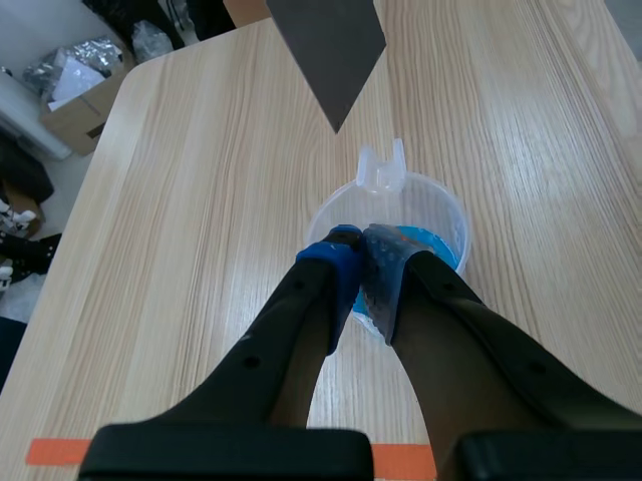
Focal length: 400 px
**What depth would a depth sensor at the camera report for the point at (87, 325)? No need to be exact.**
15 inches

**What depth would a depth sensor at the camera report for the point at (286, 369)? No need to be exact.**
3 inches

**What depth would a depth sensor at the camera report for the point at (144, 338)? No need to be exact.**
14 inches

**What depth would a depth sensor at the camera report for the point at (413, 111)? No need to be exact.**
15 inches

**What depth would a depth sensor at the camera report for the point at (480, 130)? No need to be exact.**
13 inches

